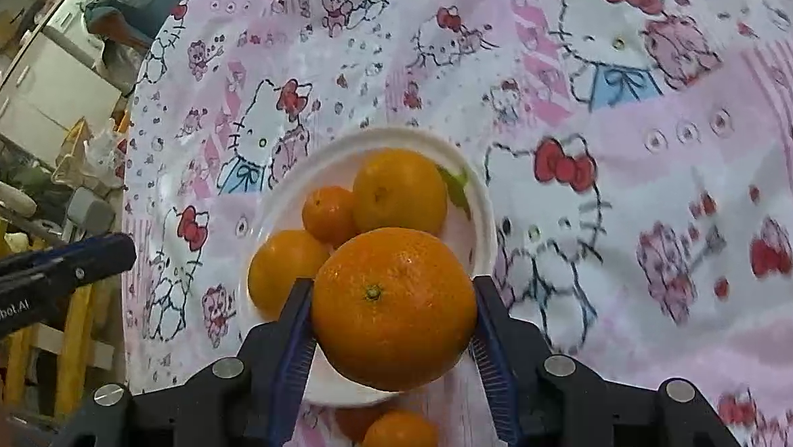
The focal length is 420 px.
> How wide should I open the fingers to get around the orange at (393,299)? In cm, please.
4.0 cm
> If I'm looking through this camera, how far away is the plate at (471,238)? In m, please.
0.249 m
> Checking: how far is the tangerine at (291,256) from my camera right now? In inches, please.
10.1 in
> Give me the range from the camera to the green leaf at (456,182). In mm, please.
269 mm
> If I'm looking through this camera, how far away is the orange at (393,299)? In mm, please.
94 mm
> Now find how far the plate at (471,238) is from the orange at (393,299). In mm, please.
162 mm
